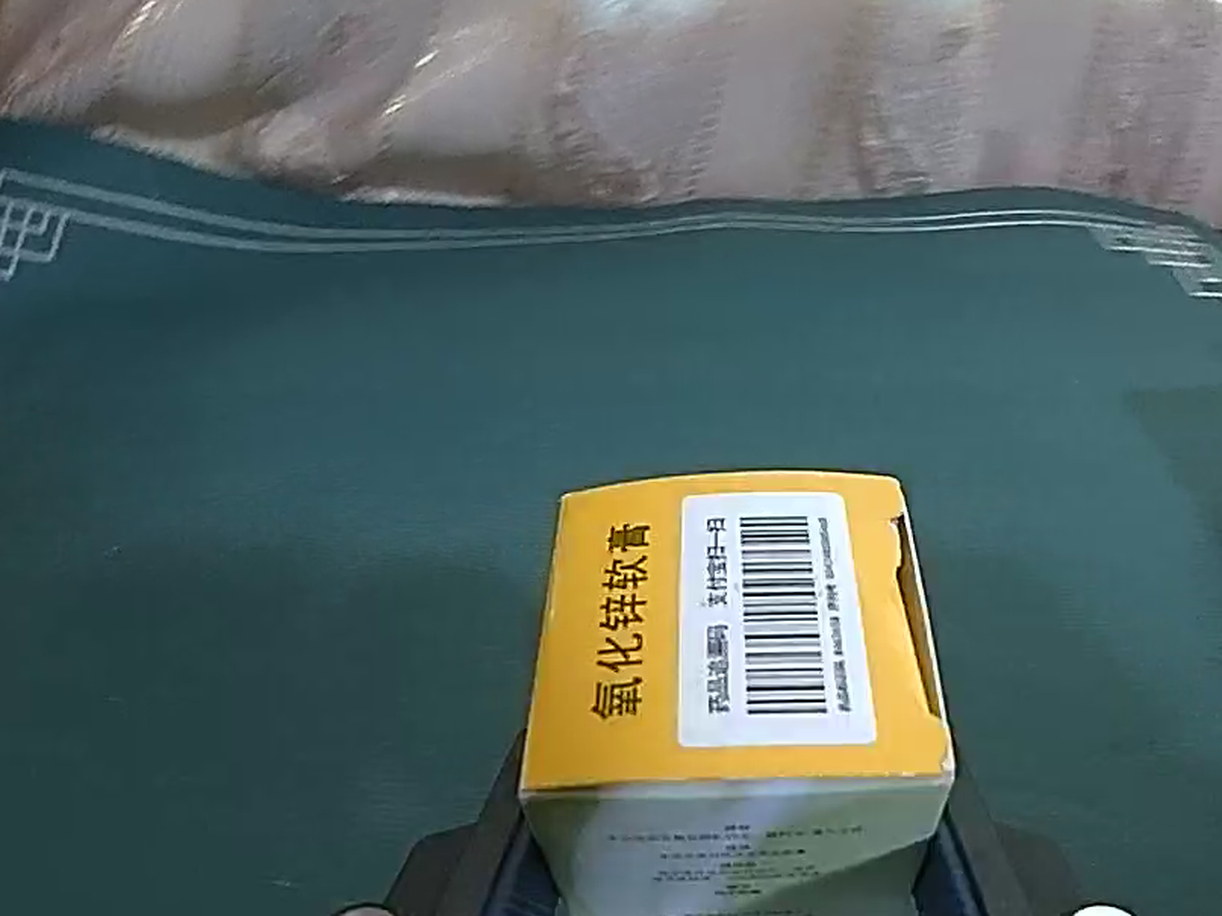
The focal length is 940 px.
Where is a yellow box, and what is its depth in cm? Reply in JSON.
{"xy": [741, 759], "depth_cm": 9.3}
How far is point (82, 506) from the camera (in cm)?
28.8
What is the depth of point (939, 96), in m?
0.471
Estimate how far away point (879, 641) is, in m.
0.105
